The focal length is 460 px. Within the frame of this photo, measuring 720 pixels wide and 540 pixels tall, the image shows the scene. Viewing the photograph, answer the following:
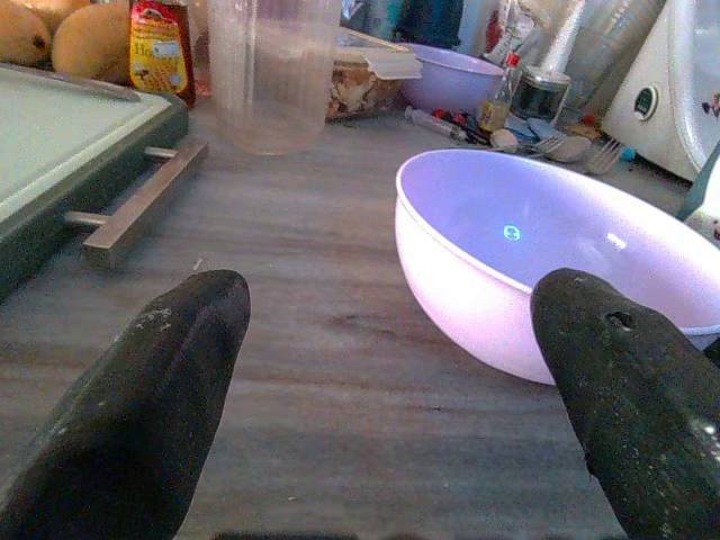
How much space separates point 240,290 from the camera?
0.310 ft

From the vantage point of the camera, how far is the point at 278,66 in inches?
12.01

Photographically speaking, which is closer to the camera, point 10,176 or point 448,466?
point 448,466

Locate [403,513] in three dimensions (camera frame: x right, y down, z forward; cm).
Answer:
(1.0, 6.6, 12.4)

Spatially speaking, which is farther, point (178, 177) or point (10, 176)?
point (178, 177)

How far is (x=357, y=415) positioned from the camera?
14.8 cm

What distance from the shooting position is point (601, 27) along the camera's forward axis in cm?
60.0

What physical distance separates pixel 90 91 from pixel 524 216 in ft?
0.96

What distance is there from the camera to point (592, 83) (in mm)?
638

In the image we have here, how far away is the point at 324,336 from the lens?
17.7cm

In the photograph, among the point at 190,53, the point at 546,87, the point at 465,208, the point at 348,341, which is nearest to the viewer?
the point at 348,341

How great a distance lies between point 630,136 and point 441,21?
10.73 inches

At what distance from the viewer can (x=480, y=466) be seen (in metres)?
0.14

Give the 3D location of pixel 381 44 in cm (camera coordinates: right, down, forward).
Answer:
(1.6, -21.9, 44.3)

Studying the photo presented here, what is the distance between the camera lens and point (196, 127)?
34.5 centimetres

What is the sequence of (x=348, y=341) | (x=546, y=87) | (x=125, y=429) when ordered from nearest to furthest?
1. (x=125, y=429)
2. (x=348, y=341)
3. (x=546, y=87)

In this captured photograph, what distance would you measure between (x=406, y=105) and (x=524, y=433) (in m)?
0.43

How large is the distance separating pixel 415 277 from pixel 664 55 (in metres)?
0.49

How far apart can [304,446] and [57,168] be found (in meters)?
0.18

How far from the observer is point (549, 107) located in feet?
1.88

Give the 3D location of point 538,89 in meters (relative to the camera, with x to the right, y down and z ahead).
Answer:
(0.212, -0.222, 0.559)

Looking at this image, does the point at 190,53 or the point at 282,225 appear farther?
the point at 190,53

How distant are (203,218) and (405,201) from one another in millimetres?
124
